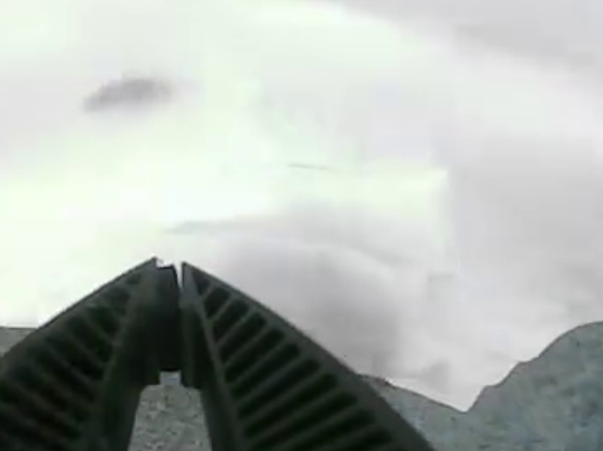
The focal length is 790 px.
Determine the distance from the crumpled white shirt at (235, 16) to point (141, 7). [cm] Format: JSON
Answer:
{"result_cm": 1.9}
What's the extra depth of the crumpled white shirt at (235, 16) beyond point (32, 396)? [cm] Format: JSON
Answer:
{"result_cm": 6.1}
Now find how far point (258, 372) is from point (198, 366). [cm] Format: JSON
Answer:
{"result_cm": 1.4}
When you look at this picture and think about how far things are from the camera, which would you say is nearer, point (256, 382) or point (473, 103)? Format: JSON
Answer:
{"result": "point (256, 382)"}
I need to know which is nearer the camera, point (198, 366) or point (141, 7). Format: JSON
Answer:
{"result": "point (198, 366)"}
Which is further off, point (258, 372) or point (313, 174)? Format: JSON
Answer:
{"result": "point (313, 174)"}
Estimate the true distance between point (256, 382) and point (32, 396). [cm] Format: JSON
Answer:
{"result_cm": 2.9}
